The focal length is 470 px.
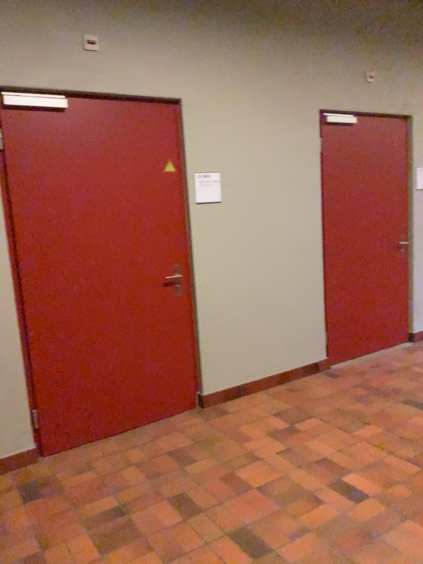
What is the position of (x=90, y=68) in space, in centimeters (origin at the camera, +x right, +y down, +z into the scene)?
(-72, -125, 281)

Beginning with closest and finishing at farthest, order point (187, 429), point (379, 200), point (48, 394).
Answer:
point (48, 394), point (187, 429), point (379, 200)

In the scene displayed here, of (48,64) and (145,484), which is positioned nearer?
(145,484)

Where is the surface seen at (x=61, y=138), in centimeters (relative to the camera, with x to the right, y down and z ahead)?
(-89, -81, 278)

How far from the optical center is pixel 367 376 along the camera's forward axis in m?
3.80

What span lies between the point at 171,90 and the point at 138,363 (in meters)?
1.85

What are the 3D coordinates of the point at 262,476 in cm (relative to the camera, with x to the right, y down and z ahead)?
(28, 107, 250)

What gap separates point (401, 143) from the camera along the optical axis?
4453 millimetres

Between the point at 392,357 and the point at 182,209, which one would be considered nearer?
the point at 182,209

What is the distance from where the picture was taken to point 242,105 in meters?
3.42

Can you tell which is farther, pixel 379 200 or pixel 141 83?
pixel 379 200

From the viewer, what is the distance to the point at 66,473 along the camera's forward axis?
8.68 ft

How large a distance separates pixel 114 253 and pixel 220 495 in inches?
61.9

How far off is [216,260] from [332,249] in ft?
4.00

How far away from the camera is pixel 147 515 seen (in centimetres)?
224

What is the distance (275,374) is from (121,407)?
133 cm

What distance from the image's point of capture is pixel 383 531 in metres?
2.03

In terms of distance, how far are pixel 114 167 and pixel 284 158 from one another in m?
1.40

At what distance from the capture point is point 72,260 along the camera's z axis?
2891mm

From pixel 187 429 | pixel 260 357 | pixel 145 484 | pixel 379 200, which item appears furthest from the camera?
pixel 379 200

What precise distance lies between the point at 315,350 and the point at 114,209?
2.14 meters

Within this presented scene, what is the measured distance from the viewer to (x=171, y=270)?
3277 mm

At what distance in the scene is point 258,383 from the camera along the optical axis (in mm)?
3729
